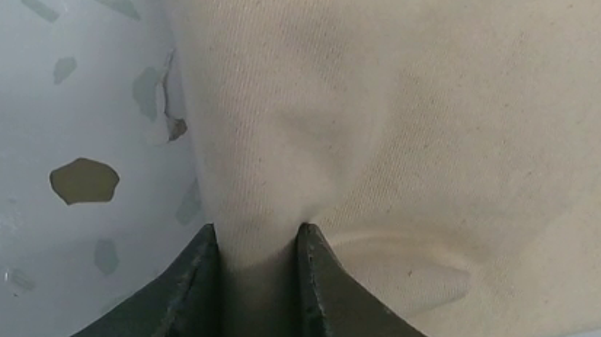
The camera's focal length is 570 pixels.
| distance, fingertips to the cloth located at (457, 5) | 93 millimetres. |
